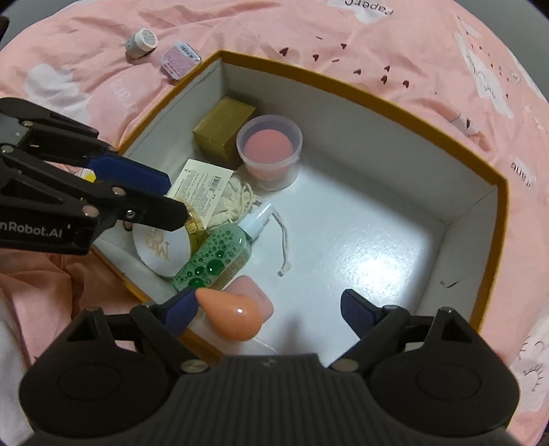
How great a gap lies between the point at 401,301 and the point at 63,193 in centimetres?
27.0

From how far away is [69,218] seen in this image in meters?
0.068

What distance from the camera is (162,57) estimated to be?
0.271 m

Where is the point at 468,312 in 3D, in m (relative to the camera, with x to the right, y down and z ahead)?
(0.136, 0.055, 0.131)

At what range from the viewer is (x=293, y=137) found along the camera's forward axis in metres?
0.234

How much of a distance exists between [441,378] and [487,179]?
0.198 metres

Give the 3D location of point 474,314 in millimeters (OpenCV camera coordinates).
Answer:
(135, 54, 123)

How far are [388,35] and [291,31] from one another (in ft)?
0.625

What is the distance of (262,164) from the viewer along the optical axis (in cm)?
22.1

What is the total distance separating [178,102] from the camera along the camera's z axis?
19.9cm

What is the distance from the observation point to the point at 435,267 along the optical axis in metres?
0.224

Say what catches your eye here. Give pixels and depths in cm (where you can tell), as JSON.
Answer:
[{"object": "gold box", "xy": [222, 125], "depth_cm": 23.4}, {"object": "peach teardrop sponge", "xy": [227, 314]}, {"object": "pink rounded tin", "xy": [179, 62], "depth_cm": 27.0}, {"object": "small round jar", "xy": [142, 42], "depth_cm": 24.9}, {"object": "green spray bottle", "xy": [220, 255], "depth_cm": 21.0}, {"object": "white round compact", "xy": [161, 246], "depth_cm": 21.4}]

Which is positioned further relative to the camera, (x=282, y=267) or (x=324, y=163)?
(x=324, y=163)

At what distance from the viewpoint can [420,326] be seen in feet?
0.241

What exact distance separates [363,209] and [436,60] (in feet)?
1.166

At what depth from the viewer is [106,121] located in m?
0.253

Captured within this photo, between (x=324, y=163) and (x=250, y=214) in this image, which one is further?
(x=324, y=163)
